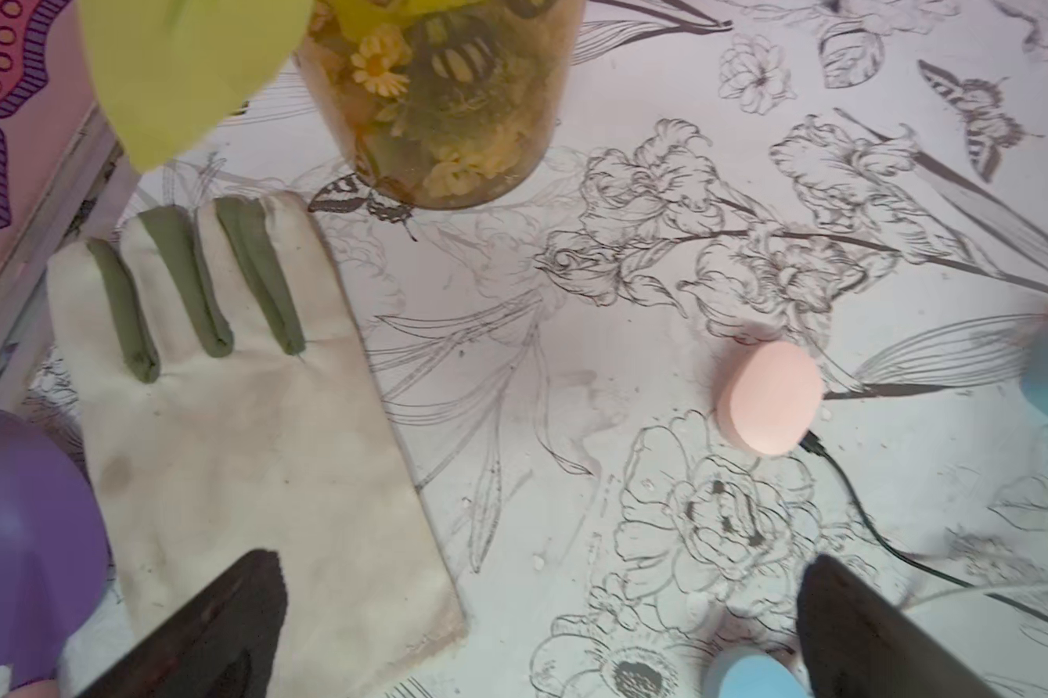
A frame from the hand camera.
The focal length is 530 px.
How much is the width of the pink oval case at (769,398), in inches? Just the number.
2
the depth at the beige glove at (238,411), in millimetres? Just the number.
260
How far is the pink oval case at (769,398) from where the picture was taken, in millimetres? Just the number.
269
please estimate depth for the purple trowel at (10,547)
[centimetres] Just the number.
23
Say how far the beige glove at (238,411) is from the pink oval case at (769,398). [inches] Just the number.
10
